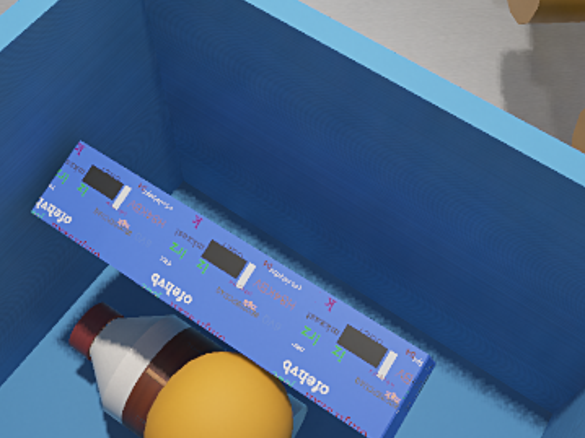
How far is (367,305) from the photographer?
51.1cm

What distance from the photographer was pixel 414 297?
1.544 ft

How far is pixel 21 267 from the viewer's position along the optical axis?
0.43m

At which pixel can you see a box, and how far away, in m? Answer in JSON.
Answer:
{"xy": [238, 293], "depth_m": 0.359}

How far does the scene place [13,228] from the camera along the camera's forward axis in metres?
0.41

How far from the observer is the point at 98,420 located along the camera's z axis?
47.9 cm

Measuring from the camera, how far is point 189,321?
50.6 cm
